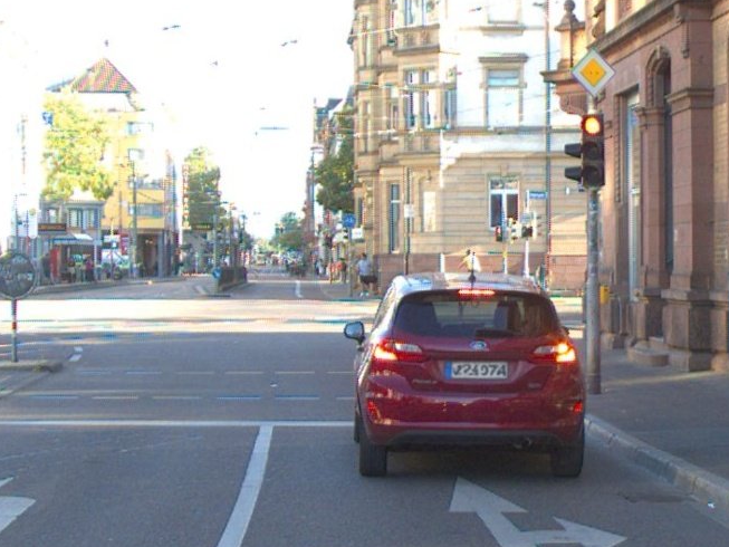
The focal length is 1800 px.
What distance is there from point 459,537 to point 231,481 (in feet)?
10.1

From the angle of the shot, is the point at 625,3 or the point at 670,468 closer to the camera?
the point at 670,468

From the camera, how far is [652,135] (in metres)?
26.1

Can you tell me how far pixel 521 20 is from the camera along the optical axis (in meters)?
71.3

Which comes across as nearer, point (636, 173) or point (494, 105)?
point (636, 173)

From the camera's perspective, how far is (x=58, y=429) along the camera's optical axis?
16.9 meters

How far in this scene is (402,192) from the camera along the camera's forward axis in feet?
255

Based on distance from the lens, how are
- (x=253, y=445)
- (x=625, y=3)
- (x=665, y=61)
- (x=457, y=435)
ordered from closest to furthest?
1. (x=457, y=435)
2. (x=253, y=445)
3. (x=665, y=61)
4. (x=625, y=3)

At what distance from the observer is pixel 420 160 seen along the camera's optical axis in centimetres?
7175

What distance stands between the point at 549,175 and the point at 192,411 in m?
53.4

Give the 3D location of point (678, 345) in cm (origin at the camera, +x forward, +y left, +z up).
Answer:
(2431, -428, -93)

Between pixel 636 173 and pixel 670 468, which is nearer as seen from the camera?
pixel 670 468

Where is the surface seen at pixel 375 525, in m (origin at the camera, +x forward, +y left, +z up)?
(10.93, -0.07, -1.45)

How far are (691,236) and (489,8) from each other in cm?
4906

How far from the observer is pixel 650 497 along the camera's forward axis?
12366 millimetres

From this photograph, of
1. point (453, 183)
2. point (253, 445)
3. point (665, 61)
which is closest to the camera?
point (253, 445)

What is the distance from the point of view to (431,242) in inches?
2834

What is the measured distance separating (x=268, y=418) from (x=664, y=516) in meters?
7.47

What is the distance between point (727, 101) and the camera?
891 inches

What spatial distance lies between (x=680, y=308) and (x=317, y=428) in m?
8.15

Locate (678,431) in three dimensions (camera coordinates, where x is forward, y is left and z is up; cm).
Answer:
(1572, -276, -133)

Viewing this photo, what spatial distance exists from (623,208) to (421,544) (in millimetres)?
19093

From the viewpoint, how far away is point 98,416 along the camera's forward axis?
59.8 ft
